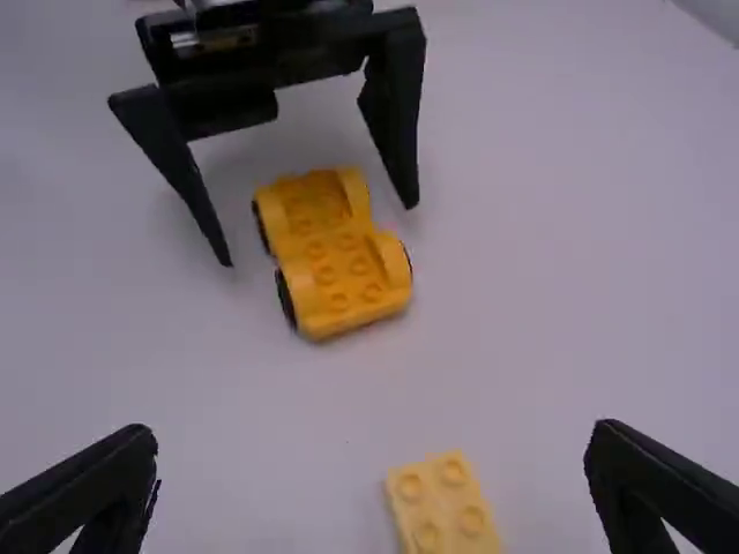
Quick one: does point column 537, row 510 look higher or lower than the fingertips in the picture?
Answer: lower
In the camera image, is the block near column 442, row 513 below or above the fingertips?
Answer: below
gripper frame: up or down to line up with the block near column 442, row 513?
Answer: down
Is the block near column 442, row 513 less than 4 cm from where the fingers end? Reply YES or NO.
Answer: NO
